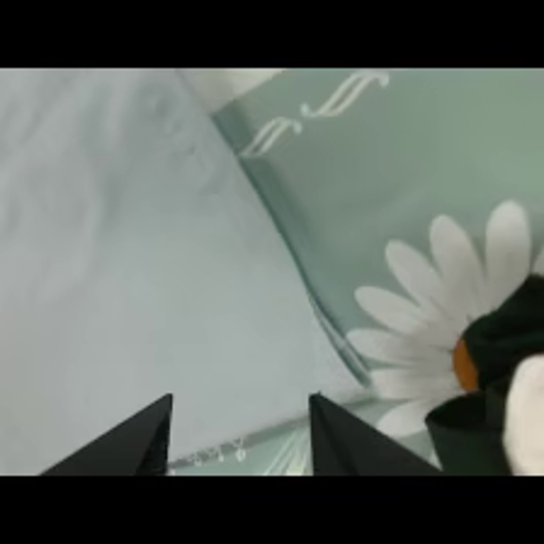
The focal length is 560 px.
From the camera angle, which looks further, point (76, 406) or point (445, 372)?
point (76, 406)

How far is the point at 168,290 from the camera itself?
0.906 ft

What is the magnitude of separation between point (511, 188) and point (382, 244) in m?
0.05

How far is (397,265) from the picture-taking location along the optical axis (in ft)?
0.72

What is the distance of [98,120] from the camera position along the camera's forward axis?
0.859 ft

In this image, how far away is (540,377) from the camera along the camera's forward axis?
0.567ft

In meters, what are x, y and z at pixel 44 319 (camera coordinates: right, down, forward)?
(-0.111, 0.010, 0.322)

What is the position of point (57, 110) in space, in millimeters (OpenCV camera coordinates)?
(-87, -93, 270)

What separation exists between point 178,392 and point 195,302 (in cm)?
5.3

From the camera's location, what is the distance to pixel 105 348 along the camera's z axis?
30.9 cm

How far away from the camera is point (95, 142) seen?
26.7 centimetres

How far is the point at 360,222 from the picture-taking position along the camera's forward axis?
0.22m

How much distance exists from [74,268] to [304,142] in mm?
146

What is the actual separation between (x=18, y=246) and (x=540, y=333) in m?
0.26

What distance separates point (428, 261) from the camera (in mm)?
214

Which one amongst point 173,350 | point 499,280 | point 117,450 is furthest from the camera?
point 173,350

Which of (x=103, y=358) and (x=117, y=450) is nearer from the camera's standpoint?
(x=117, y=450)

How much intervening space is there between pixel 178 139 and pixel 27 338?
16.2 cm

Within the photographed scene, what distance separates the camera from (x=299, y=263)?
0.24 meters

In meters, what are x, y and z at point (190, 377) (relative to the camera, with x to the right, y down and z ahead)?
(-0.024, 0.039, 0.287)

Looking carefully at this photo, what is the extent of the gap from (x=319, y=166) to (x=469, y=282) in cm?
7.3

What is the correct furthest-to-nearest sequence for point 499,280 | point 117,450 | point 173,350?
point 173,350 > point 499,280 > point 117,450

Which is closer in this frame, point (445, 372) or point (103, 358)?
point (445, 372)
